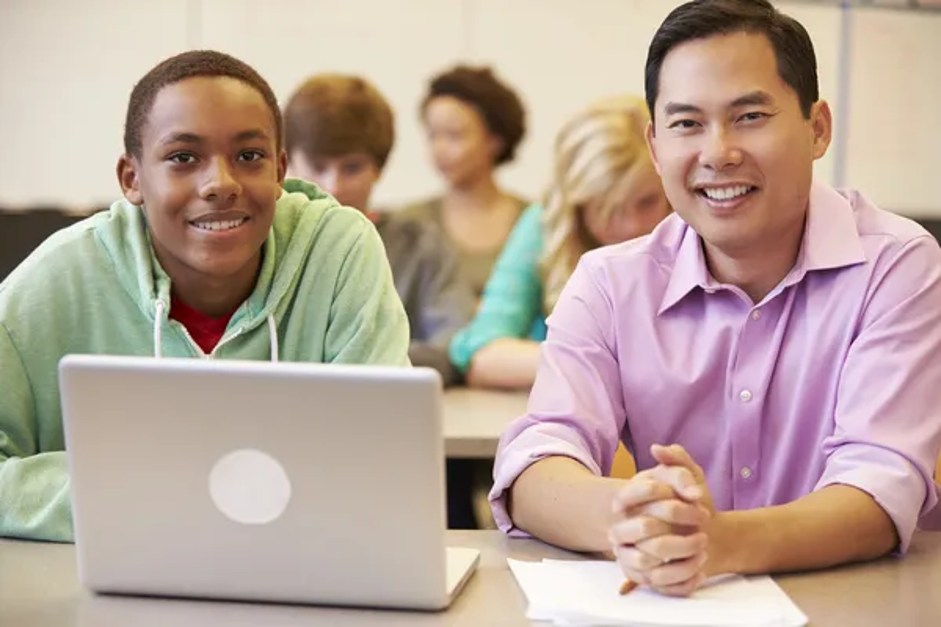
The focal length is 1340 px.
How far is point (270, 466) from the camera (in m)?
1.216
